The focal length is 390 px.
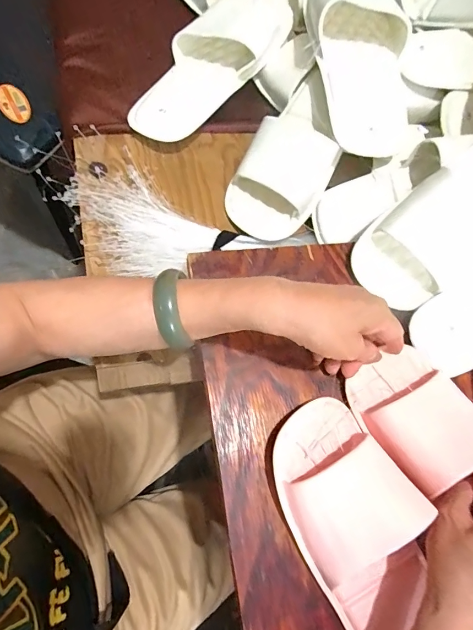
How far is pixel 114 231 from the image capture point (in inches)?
15.77

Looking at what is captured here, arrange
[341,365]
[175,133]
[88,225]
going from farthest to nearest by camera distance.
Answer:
[175,133] > [88,225] > [341,365]

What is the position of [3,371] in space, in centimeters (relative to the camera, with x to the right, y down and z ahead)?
(-18.1, 4.4, 29.4)

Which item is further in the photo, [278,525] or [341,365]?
[341,365]

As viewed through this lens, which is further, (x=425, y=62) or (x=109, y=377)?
(x=425, y=62)

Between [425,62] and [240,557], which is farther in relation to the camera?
[425,62]

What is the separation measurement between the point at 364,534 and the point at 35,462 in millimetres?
317

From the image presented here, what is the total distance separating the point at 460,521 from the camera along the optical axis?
0.942ft

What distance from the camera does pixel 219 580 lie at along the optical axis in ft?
1.498

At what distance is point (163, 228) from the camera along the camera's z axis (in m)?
0.420

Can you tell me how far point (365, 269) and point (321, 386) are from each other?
0.132 metres

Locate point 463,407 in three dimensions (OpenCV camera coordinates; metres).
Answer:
(0.193, 0.078, 0.338)

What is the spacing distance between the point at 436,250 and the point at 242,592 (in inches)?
13.82

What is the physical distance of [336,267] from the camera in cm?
40.9

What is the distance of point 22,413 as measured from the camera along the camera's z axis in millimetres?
437

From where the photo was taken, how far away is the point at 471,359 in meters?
0.396

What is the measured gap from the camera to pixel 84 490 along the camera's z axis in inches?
16.43

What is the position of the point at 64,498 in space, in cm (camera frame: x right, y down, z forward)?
(-17.6, 18.8, 38.9)

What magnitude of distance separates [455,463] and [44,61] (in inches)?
48.11

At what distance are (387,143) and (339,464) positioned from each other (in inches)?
13.93

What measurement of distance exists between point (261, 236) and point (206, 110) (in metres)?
0.169

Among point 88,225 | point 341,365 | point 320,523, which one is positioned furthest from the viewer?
point 88,225

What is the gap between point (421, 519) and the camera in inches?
11.17
